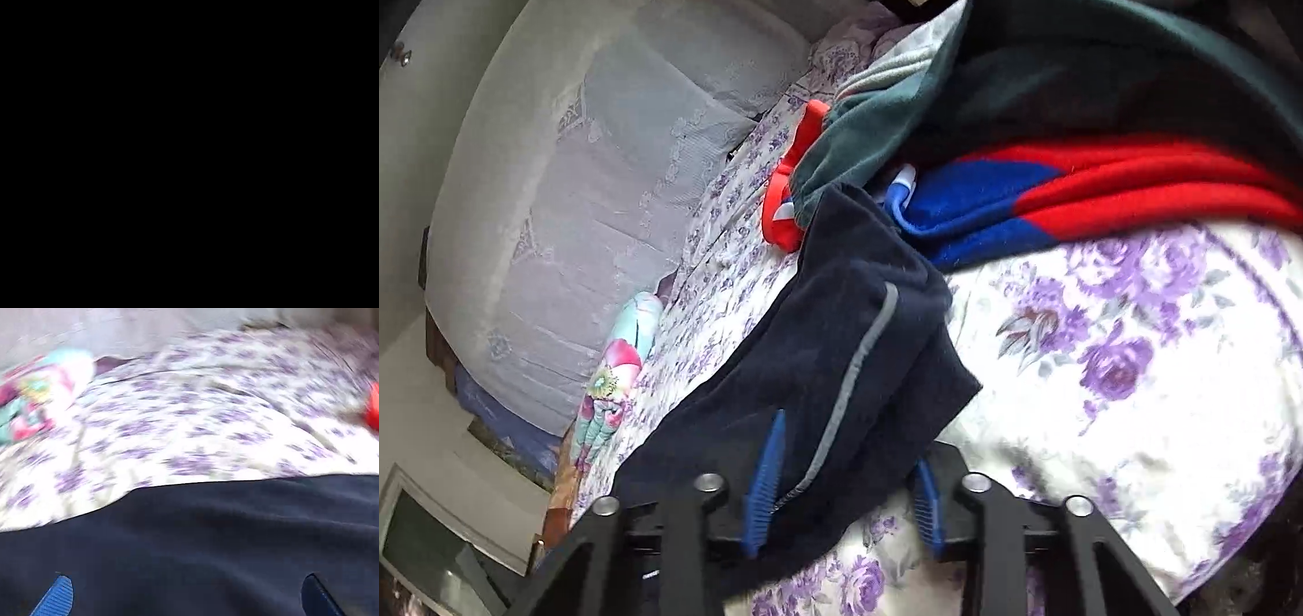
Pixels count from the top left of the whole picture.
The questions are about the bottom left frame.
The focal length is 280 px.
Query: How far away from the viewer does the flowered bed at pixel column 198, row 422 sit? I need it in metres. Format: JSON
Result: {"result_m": 0.460}
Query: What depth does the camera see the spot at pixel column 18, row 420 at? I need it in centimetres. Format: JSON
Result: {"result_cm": 45.0}
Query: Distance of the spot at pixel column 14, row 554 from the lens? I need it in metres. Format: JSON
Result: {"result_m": 0.178}
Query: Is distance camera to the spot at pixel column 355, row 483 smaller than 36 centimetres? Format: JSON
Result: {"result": true}
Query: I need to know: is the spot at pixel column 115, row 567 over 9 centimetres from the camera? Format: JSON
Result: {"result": true}
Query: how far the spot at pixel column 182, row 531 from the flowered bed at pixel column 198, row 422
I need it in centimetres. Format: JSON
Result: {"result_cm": 27.1}
